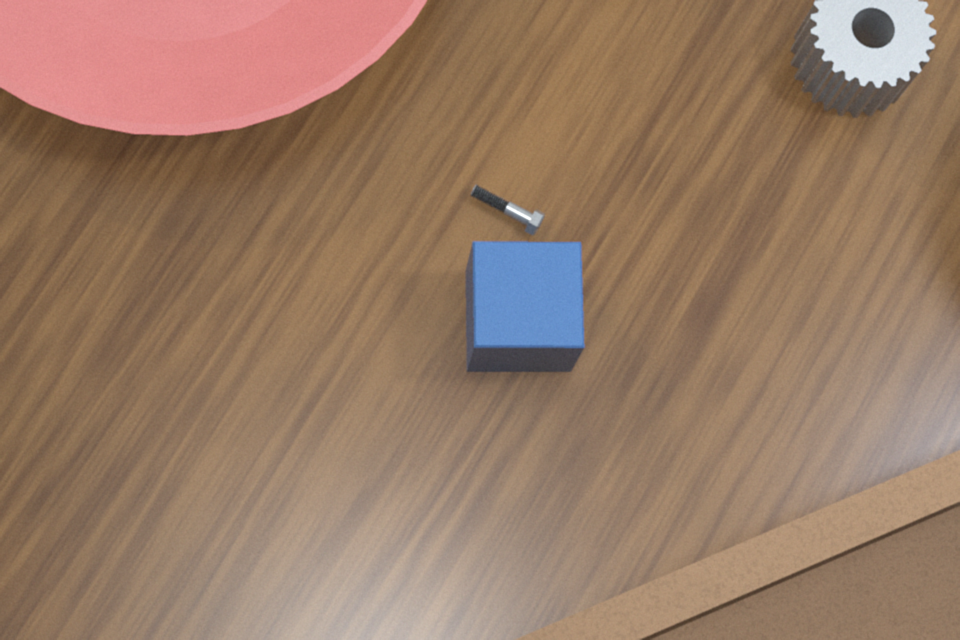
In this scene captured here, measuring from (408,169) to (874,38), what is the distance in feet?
0.451

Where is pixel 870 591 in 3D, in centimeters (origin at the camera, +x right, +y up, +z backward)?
(10.3, -7.2, -48.0)

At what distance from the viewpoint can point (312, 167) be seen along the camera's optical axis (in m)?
0.502

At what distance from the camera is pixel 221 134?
502mm

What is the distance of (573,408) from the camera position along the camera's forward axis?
0.490m

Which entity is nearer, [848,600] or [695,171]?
[848,600]

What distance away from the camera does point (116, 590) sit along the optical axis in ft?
1.536

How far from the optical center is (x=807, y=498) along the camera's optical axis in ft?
1.602

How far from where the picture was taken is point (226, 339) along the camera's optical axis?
0.487m

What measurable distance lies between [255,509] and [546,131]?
0.133 meters

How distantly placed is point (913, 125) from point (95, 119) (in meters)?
0.228

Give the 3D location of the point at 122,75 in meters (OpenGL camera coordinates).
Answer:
(-0.096, 0.066, -0.491)

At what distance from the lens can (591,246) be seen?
502mm

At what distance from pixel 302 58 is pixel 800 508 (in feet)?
0.593

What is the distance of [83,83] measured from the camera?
48.5 cm
